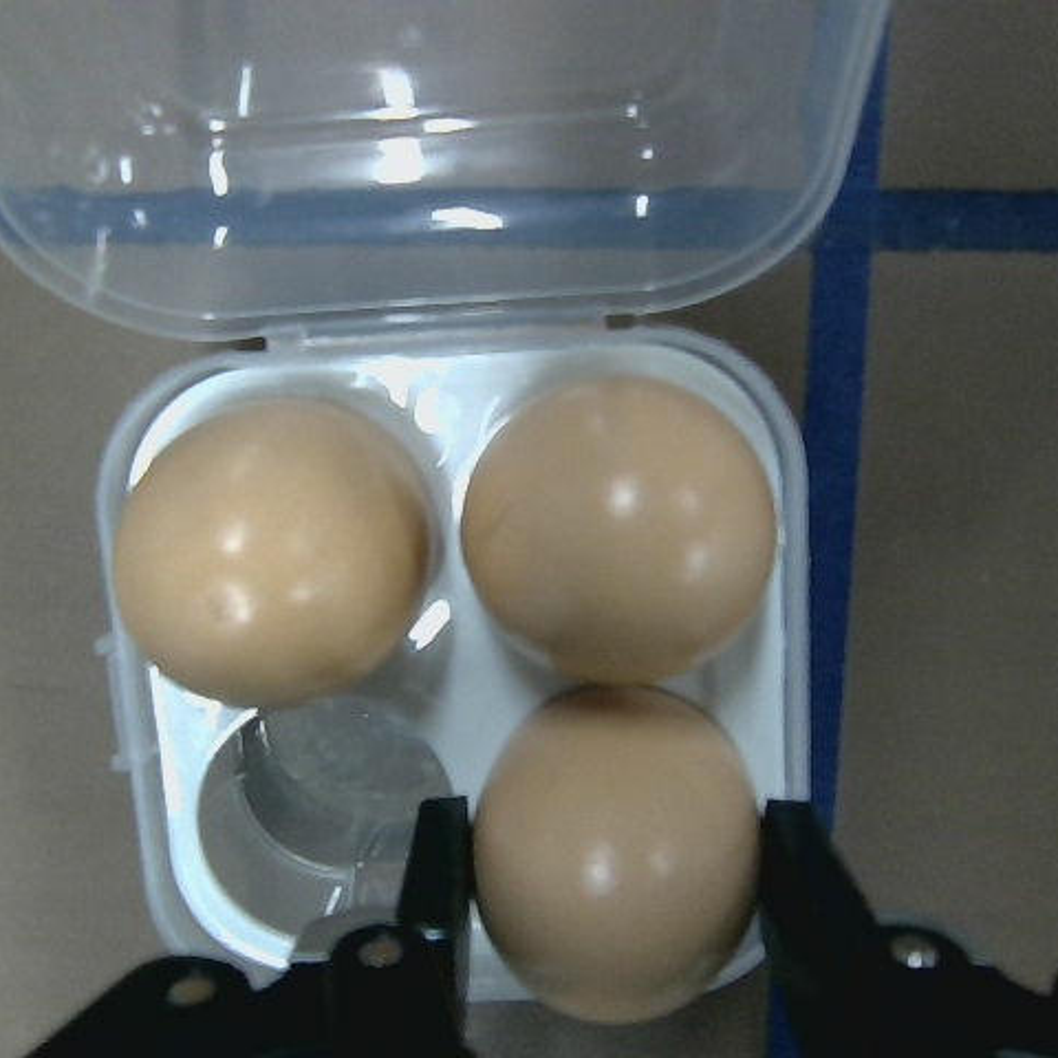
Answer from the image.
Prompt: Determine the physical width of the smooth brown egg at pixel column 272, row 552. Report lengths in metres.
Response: Probably around 0.040 m.

